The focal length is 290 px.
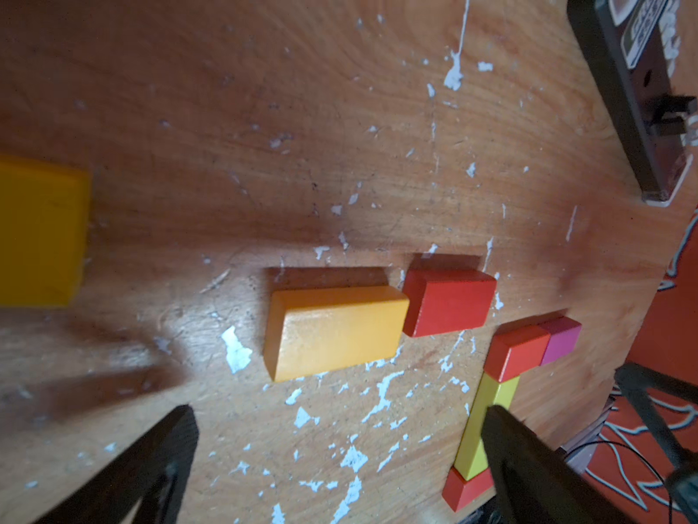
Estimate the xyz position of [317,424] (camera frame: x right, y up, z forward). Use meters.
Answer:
(-0.016, -0.076, 0.149)

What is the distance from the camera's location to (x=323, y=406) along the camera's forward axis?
0.147 metres

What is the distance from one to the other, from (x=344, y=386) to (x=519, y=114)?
0.532ft

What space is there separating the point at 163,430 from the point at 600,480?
83.0cm

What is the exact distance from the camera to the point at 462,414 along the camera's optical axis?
23.5 centimetres

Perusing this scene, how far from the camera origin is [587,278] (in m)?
0.290

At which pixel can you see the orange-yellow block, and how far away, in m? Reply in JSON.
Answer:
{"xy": [335, 333], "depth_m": 0.115}

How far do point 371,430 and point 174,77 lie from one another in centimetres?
18.1

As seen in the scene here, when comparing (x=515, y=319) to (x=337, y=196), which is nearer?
(x=337, y=196)

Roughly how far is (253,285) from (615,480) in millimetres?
811

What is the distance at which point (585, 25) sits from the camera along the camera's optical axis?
0.154 m

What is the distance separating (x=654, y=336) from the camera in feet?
1.759

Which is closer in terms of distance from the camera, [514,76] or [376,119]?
[376,119]

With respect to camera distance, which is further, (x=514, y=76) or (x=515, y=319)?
(x=515, y=319)

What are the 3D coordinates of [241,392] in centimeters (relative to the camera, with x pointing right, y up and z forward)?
(-4.4, -4.9, 11.9)

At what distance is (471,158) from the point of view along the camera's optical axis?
0.487ft

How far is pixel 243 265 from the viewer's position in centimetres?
10.2

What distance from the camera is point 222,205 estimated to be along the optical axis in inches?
3.61
